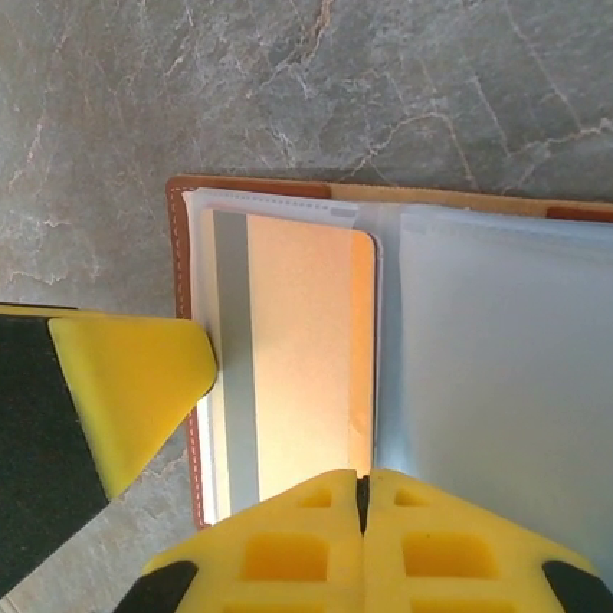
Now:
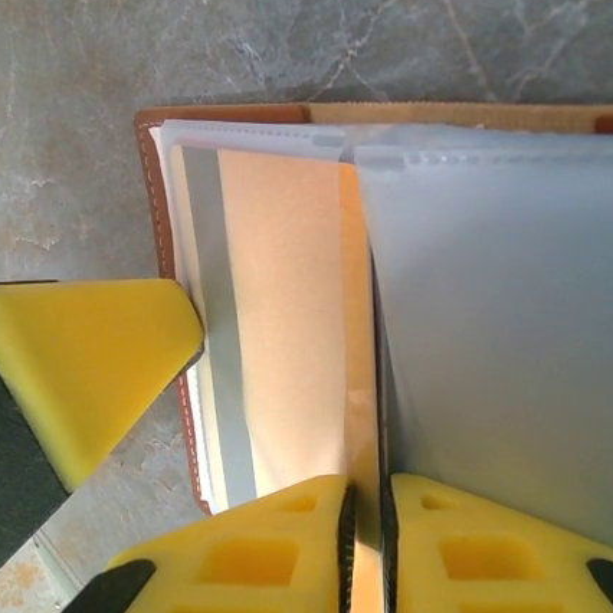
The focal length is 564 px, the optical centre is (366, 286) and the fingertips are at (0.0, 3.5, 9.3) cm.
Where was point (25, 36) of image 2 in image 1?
[60, 97]
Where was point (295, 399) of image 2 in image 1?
[305, 422]
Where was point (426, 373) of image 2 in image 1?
[421, 399]
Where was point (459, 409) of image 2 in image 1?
[447, 427]
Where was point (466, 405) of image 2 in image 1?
[453, 423]
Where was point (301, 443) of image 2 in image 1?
[305, 458]
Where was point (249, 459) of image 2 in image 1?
[255, 475]
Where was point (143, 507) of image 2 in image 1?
[120, 537]
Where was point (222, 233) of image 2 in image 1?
[244, 283]
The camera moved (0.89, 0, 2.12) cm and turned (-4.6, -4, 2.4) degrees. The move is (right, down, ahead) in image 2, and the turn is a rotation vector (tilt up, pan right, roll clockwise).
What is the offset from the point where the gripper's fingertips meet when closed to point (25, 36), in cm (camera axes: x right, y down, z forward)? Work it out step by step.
In image 1: (60, 97)
Lens distortion: small
With the camera's turn undone = (60, 97) rotated by (4.6, 4, -2.4) degrees = (93, 65)
Disparity in x = 93 - 25 = 68 px
Pixels from centre = 93 - 366 = -273 px
Depth = (focal length × move right - pixels from centre × move ahead) / disparity = (564 × 0.89 - (-273) × 2.12) / 68 = (501.96 - (-578.76)) / 68 = 1080.72 / 68 = 15.9 cm
Right of the camera ≈ -9.8 cm
Down from the camera ≈ -7.1 cm
From the fingertips = (right, down, depth) - fingertips = (-9.8, -7.1, 15.9) - (0.0, 3.5, 9.3) = (-9.8, -10.6, 6.6) cm
Between the fingers? no
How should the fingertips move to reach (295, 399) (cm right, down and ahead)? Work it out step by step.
In image 1: (305, 422)
Lens distortion: small
With the camera's turn undone = (305, 422) rotated by (4.6, 4, -2.4) degrees = (350, 376)
Disparity in x = 350 - 295 = 55 px
Pixels from centre = 350 - 366 = -16 px
Depth = (focal length × move right - pixels from centre × move ahead) / disparity = (564 × 0.89 - (-16) × 2.12) / 55 = (501.96 - (-33.92)) / 55 = 535.88 / 55 = 9.7 cm
Right of the camera = (x - centre x) × depth / focal length = (295 - 366) × 9.7 / 564 = -1.2 cm
Down from the camera = (y - centre y) × depth / focal length = (399 - 286) × 9.7 / 564 = 1.9 cm
From the fingertips = (right, down, depth) - fingertips = (-1.2, 1.9, 9.7) - (0.0, 3.5, 9.3) = (-1.2, -1.6, 0.4) cm
Between the fingers? maybe
